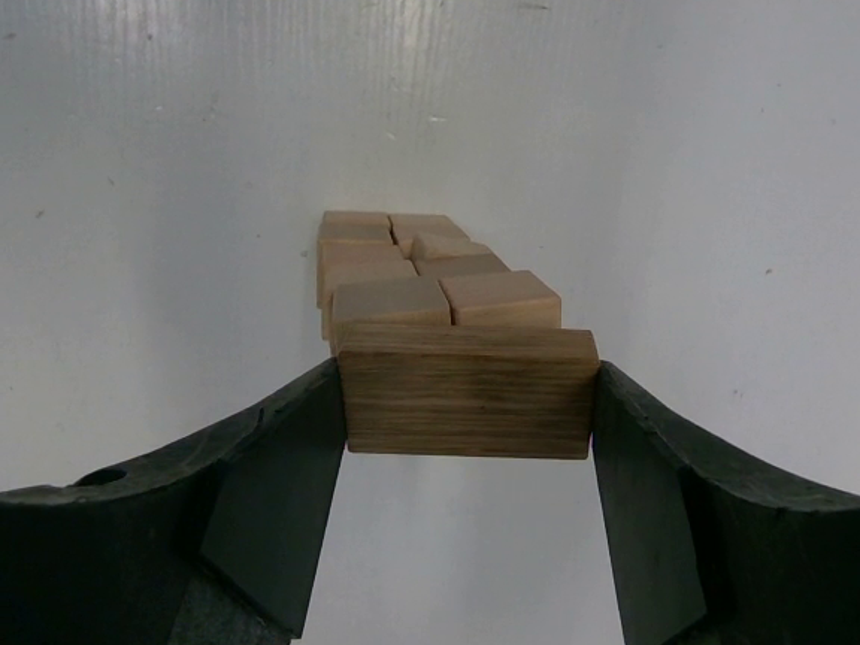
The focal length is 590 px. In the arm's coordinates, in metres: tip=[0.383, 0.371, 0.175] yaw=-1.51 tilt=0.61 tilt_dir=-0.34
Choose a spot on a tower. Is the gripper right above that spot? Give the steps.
Tower: pixel (426, 278)
Going straight down, the gripper lands at: (469, 369)
Gap right in the picture ≈ -0.004 m
Gap up in the picture ≈ 0.013 m
Picture right, in the arm's axes = (cos(yaw), sin(yaw)) = (cos(-1.51), sin(-1.51)) = (0.061, -0.998)
Picture up, in the arm's axes = (-sin(yaw), cos(yaw)) = (0.998, 0.061)
Move = gap right × picture right + gap up × picture up = -0.004 × (0.061, -0.998) + 0.013 × (0.998, 0.061) = (0.013, 0.005) m
New position = tip + move = (0.383, 0.371) + (0.013, 0.005) = (0.396, 0.376) m
Distance to move = √(0.013² + 0.005²) = 0.014 m
Lined up (within 0.02 m)? 0.014 < 0.02, so yes
